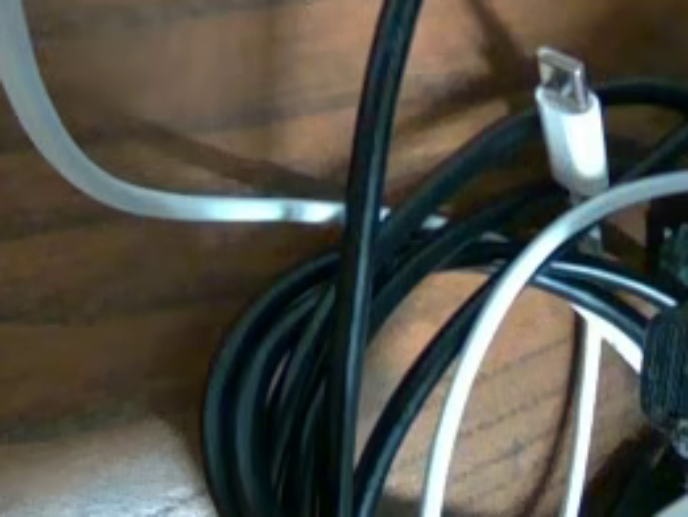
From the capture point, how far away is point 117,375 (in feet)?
0.384

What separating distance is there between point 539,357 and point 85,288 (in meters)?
0.076

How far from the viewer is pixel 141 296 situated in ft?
0.387

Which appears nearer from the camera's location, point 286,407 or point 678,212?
point 286,407

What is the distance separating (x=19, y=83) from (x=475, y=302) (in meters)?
0.070

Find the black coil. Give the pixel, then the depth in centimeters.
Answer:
[254, 428], 11.8 centimeters

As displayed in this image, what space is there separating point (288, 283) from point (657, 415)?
0.176 ft

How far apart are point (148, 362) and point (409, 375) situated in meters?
0.038

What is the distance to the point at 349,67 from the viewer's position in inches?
5.09

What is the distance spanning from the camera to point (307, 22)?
4.98 inches

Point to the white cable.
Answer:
(433, 515)

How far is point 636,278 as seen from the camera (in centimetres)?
14.0

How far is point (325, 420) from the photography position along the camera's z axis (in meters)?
0.116

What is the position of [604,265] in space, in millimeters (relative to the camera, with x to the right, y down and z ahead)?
(43, 1, 139)

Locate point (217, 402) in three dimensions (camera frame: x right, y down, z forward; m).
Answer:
(-0.017, 0.020, 0.118)

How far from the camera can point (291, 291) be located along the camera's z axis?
12.3 cm

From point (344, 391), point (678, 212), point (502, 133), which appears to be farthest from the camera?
point (678, 212)

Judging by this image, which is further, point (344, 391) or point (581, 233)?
point (581, 233)

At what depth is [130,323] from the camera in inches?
4.62
